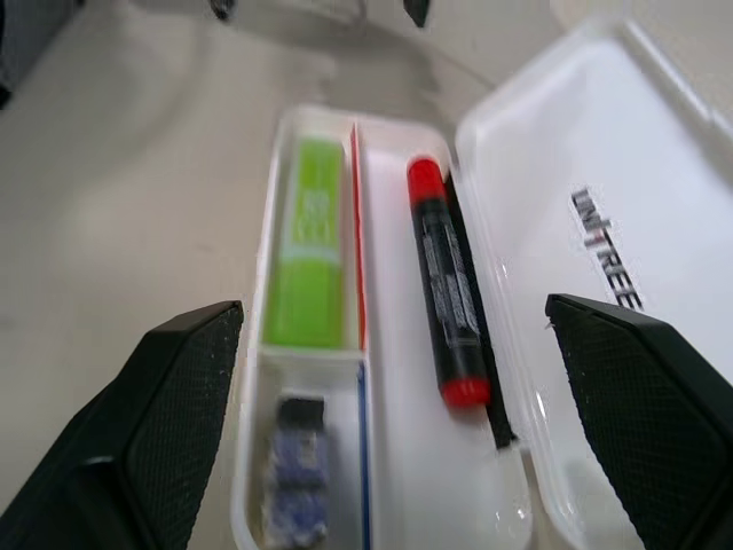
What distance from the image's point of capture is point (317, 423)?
13.5 centimetres

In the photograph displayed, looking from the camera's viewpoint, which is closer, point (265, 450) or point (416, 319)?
point (265, 450)

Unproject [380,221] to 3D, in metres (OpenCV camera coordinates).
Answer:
(0.010, -0.025, 0.213)

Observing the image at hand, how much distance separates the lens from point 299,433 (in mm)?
131

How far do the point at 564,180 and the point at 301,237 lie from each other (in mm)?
107

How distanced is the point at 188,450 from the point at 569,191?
0.162 meters

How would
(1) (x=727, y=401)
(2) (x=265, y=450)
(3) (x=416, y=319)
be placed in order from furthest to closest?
(3) (x=416, y=319)
(2) (x=265, y=450)
(1) (x=727, y=401)

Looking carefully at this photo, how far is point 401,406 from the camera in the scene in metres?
0.161

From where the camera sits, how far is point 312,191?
18.9cm

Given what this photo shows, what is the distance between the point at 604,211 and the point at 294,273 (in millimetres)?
113

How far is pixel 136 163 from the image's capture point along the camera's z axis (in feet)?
0.658

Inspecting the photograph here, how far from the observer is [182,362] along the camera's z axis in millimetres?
70

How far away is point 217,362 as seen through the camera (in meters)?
0.088

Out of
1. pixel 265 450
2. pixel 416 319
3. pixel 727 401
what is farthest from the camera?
pixel 416 319

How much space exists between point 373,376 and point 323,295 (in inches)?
1.40

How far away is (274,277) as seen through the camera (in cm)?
16.4

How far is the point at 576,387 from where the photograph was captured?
0.302 ft

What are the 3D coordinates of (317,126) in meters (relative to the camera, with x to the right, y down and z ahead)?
(-0.021, -0.073, 0.222)

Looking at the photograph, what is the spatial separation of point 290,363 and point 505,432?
7.8 centimetres

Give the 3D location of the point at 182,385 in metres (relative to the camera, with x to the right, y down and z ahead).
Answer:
(-0.028, 0.017, 0.070)

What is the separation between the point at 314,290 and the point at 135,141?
120 mm

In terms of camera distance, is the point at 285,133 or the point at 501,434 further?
the point at 285,133
